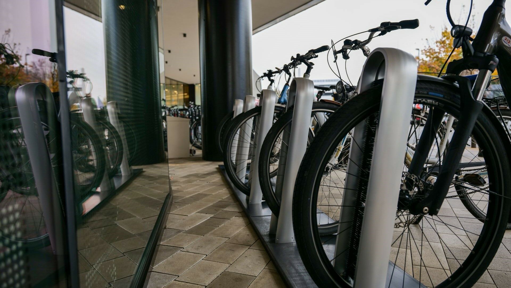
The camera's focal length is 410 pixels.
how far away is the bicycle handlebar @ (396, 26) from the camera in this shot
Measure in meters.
1.95 metres
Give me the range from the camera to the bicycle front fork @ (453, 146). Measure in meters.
1.39 metres
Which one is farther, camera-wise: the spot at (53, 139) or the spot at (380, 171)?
The spot at (380, 171)
